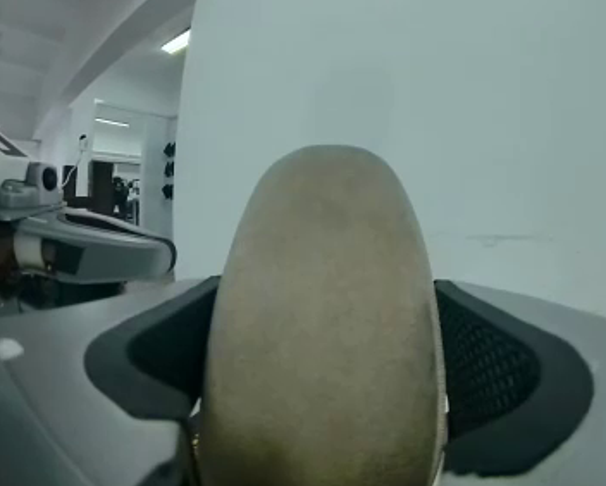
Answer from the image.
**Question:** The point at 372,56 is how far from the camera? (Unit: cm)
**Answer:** 43.7

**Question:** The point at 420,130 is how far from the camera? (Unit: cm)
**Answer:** 42.7

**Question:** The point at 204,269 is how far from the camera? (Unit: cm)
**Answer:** 83.5

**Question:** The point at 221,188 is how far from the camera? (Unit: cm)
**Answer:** 73.8

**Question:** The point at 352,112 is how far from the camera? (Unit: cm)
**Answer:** 49.1

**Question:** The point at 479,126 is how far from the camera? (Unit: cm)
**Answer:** 36.9

